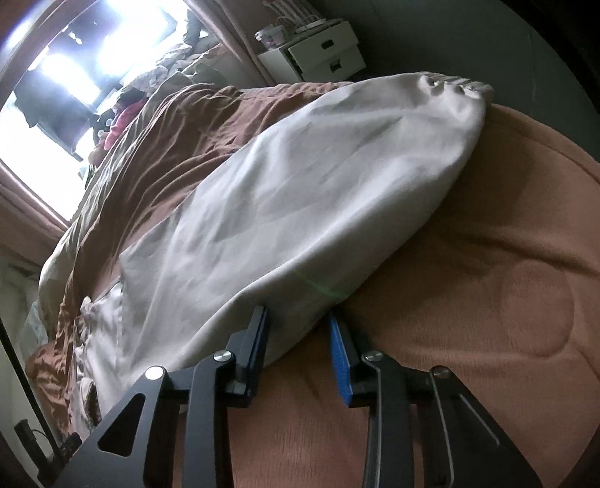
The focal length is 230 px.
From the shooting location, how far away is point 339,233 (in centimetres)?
10.4

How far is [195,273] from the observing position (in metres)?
0.153

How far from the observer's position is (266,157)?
168mm

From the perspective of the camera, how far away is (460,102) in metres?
0.113

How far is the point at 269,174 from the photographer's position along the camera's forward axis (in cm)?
15.9

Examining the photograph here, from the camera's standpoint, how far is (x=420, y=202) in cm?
9.9

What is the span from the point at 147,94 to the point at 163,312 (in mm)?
1538

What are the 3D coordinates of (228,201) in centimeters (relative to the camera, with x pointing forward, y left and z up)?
(16.7, 5.1, 3.9)

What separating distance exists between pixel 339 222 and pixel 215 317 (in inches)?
3.08

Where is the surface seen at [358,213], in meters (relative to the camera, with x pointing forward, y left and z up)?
(0.104, -0.029, 0.019)

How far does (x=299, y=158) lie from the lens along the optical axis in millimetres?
152

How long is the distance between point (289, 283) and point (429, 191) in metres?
0.082

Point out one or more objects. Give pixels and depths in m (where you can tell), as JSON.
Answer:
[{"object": "brown bedspread", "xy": [487, 300]}, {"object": "pale jacket sleeve", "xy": [300, 195], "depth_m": 0.139}]

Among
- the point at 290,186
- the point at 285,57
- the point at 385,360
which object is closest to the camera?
the point at 385,360

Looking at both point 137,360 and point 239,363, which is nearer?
point 239,363

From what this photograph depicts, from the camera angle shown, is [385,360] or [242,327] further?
[242,327]

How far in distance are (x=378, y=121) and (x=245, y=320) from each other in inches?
6.05

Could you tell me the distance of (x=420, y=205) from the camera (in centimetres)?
10.0
